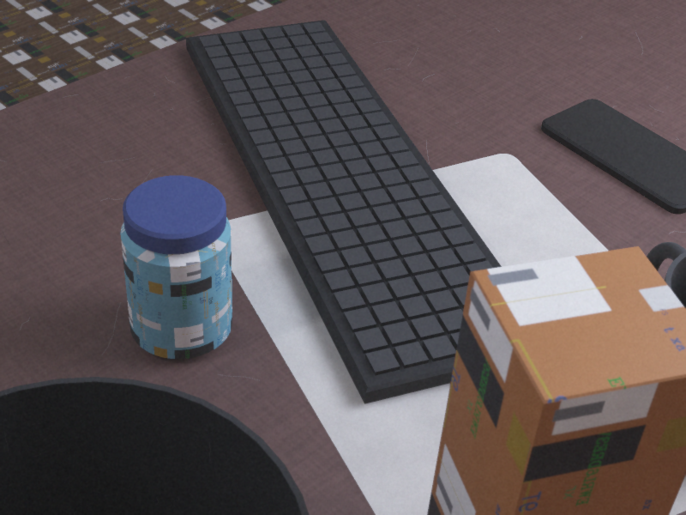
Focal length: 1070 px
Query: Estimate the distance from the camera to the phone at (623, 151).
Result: approximately 84.5 centimeters
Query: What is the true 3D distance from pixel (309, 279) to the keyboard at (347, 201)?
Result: approximately 8.4 centimeters
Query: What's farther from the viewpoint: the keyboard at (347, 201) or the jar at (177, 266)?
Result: the keyboard
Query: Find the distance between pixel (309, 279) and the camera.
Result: approximately 70.2 centimeters
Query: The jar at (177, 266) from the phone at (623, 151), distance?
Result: approximately 40.8 centimeters
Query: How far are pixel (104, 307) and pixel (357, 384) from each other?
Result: approximately 17.5 centimeters
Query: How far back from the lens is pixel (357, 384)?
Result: approximately 64.3 centimeters
